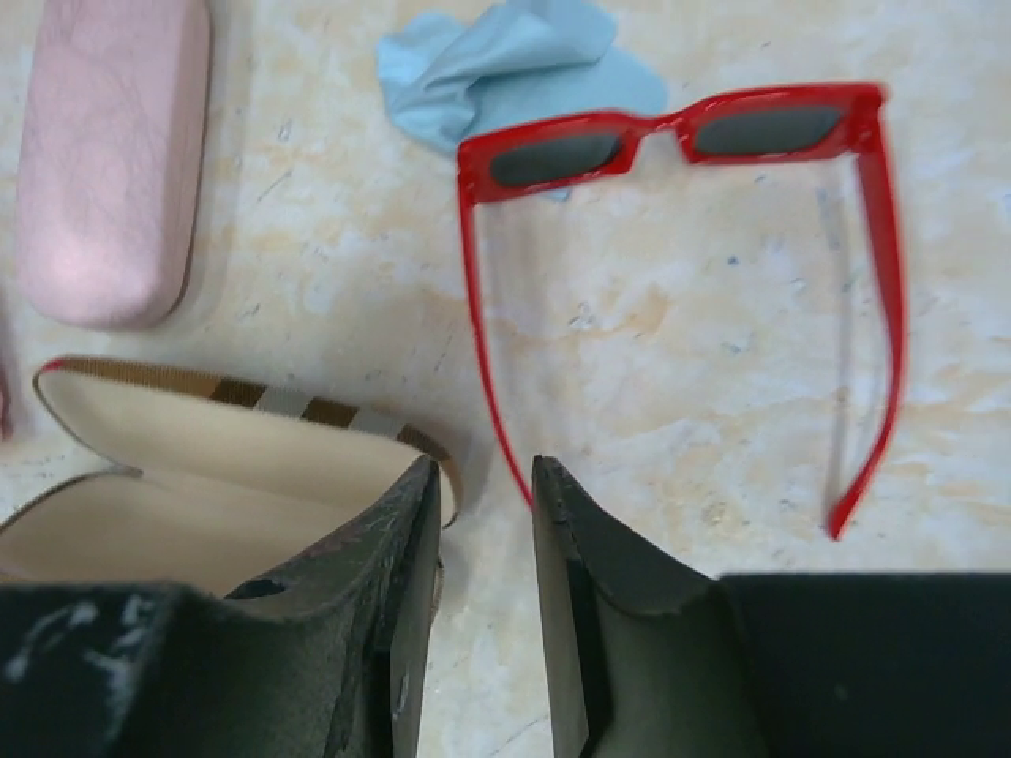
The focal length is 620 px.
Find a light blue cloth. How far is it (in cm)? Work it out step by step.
Position in the image: (539, 59)
Opposite edges: (384, 94), (615, 49)
Apparent size = sqrt((615 - 384)^2 + (94 - 49)^2) = 235 px
Physical size ≈ 9.8 cm
Distance from the camera = focal length * physical size / apparent size = 620 * 9.8 / 235 = 25.9 cm
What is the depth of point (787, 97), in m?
0.204
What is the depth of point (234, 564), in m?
0.239
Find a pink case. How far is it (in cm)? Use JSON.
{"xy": [117, 90], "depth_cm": 24.0}
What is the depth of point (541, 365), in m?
0.244
